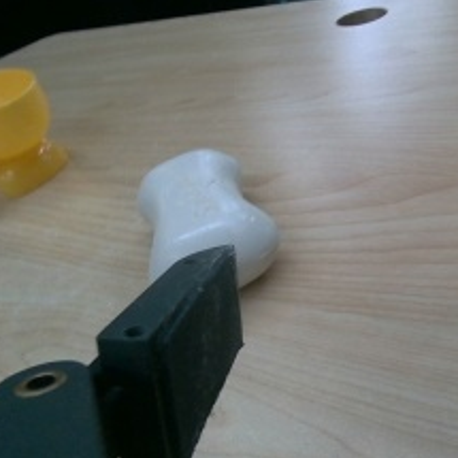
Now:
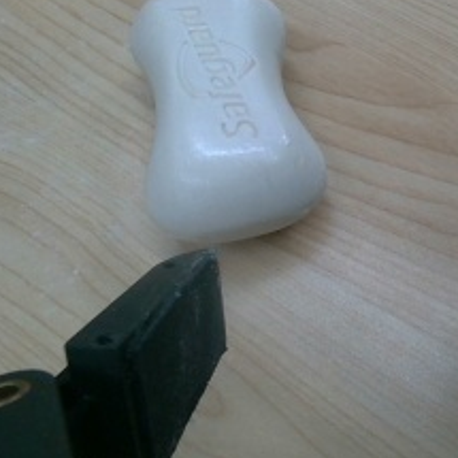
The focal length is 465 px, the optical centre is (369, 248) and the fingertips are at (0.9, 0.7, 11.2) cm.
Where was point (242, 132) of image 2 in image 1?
[208, 214]
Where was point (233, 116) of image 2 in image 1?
[201, 207]
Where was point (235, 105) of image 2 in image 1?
[203, 202]
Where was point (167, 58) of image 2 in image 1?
[157, 196]
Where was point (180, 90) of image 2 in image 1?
[166, 207]
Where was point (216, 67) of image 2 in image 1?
[189, 189]
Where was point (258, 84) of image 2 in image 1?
[218, 188]
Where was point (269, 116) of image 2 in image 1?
[225, 200]
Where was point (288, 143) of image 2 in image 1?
[240, 210]
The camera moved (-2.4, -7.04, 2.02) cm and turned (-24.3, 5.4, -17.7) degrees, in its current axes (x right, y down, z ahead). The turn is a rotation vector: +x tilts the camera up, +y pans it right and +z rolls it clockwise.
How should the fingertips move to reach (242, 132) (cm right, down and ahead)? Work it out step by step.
Match in image 1: (208, 214)
Lens distortion: small
Without the rotation = (208, 214) rotated by (24.3, -5.4, 17.7) degrees = (182, -77)
Disparity in y = -77 - 132 = -209 px
Pixels from centre = -77 - 248 = -325 px
Depth = (focal length * move down - pixels from centre * move ahead) / disparity = (465 * (-7.04) - (-325) * 2.02) / (-209) = (-3273.6 - (-656.5)) / (-209) = -2617.1 / (-209) = 12.5 cm
Right of the camera = (x - centre x) * depth / focal length = (242 - 369) * 12.5 / 465 = -3.4 cm
Down from the camera = (y - centre y) * depth / focal length = (132 - 248) * 12.5 / 465 = -3.1 cm
Offset = (right, down, depth) - fingertips = (-3.4, -3.1, 12.5) - (0.9, 0.7, 11.2) = (-4.3, -3.8, 1.3) cm
Between the fingers? no
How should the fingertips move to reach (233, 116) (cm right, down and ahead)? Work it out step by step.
Match in image 1: (201, 207)
Lens distortion: small
Without the rotation = (201, 207) rotated by (24.3, -5.4, 17.7) degrees = (175, -90)
Disparity in y = -90 - 116 = -206 px
Pixels from centre = -90 - 248 = -338 px
Depth = (focal length * move down - pixels from centre * move ahead) / disparity = (465 * (-7.04) - (-338) * 2.02) / (-206) = (-3273.6 - (-682.76)) / (-206) = -2590.84 / (-206) = 12.6 cm
Right of the camera = (x - centre x) * depth / focal length = (233 - 369) * 12.6 / 465 = -3.7 cm
Down from the camera = (y - centre y) * depth / focal length = (116 - 248) * 12.6 / 465 = -3.6 cm
Offset = (right, down, depth) - fingertips = (-3.7, -3.6, 12.6) - (0.9, 0.7, 11.2) = (-4.6, -4.3, 1.4) cm
Between the fingers? no
